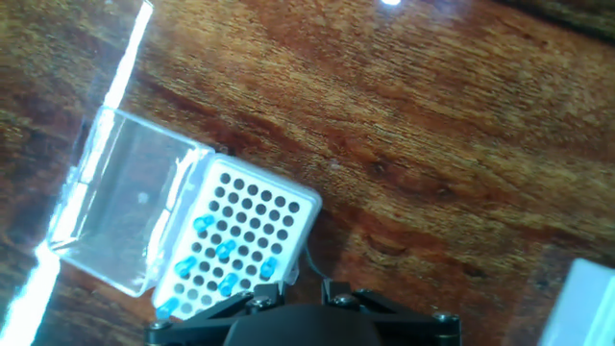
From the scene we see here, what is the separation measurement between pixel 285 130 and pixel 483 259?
19.5 cm

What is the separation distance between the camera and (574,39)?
349 mm

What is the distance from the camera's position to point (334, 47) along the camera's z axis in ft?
1.166

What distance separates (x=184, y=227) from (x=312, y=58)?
0.168m

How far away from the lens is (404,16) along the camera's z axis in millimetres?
353

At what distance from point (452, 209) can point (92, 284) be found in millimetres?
309

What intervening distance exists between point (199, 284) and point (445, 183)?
20.8cm

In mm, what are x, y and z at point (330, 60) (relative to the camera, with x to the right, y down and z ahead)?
(16, -89, 356)

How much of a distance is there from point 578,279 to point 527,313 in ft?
0.161

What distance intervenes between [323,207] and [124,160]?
171 millimetres

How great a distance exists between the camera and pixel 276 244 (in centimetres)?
30.7

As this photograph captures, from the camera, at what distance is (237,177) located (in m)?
0.305

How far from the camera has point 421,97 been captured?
13.97 inches

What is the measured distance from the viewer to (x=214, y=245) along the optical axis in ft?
1.005

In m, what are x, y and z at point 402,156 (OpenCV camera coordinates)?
(0.076, -0.011, 0.357)

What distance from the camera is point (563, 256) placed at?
14.04 inches

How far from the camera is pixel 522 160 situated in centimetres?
35.4

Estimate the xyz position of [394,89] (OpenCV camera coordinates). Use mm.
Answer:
(69, -65, 355)
